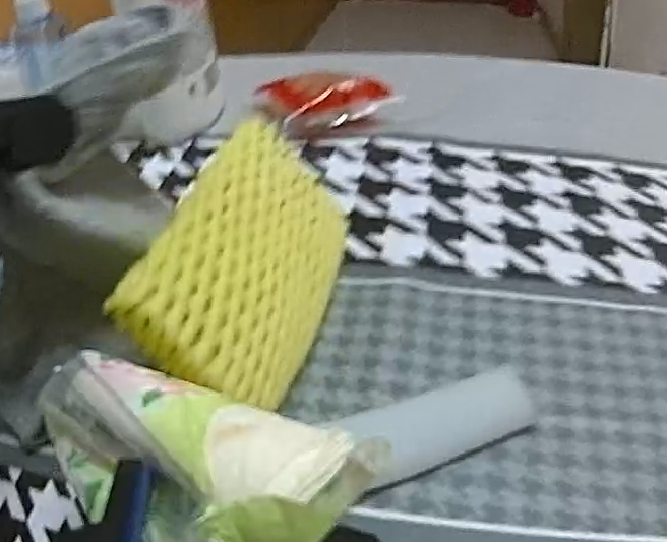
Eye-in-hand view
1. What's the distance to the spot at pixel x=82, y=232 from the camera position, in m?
0.162 metres
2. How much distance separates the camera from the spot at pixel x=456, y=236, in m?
0.278 metres
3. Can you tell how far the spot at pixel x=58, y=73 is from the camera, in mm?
166 millimetres
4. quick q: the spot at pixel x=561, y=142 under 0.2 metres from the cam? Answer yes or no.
no
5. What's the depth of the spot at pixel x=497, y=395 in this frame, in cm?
18.8 centimetres
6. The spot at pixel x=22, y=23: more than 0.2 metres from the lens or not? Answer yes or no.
yes
